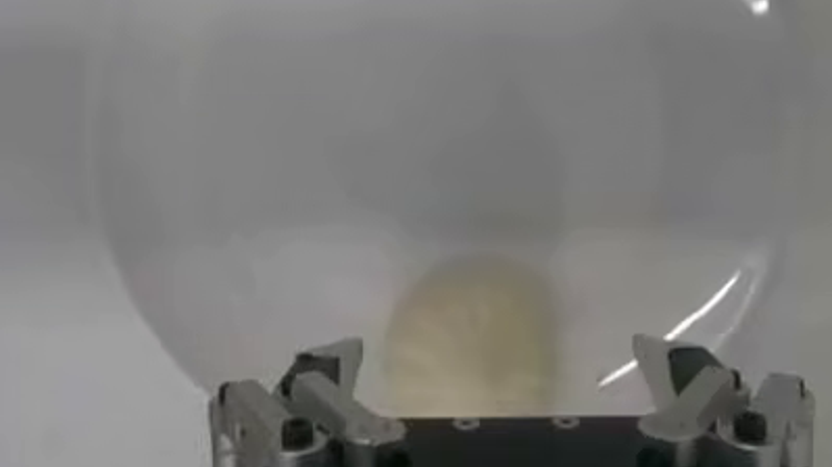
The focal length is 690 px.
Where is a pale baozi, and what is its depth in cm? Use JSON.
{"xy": [468, 332], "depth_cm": 32.5}
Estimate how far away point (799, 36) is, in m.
0.341
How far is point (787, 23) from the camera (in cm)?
34.0
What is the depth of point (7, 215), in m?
0.303
